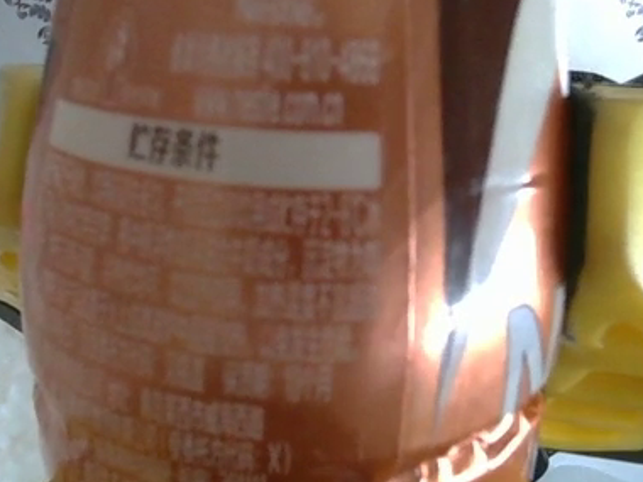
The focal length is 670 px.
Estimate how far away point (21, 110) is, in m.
0.068
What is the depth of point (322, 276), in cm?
4.8
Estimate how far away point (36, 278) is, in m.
0.055
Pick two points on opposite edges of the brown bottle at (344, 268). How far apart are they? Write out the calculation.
Actual size ≈ 4.6 cm
Opposite edges: (24, 268), (560, 268)
Size in pixels = 560 − 24 = 536 px
